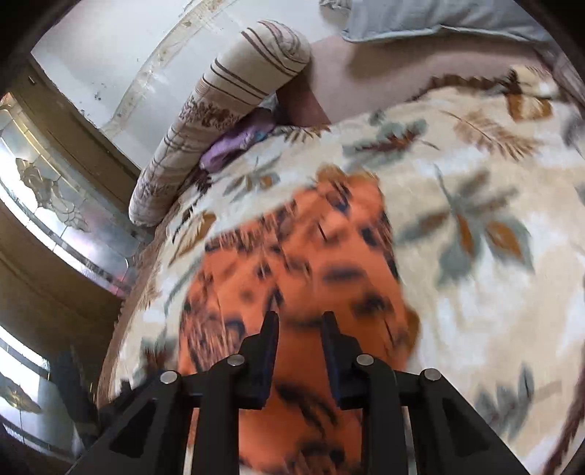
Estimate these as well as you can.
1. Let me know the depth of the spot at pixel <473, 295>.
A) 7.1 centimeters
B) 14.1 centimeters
B
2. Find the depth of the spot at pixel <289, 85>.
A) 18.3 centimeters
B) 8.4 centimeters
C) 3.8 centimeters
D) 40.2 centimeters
D
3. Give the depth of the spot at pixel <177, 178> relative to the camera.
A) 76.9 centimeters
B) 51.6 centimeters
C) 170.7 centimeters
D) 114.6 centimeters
B
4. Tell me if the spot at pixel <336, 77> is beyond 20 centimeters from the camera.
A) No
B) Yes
B
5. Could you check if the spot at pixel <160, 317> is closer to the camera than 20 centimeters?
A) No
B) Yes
A
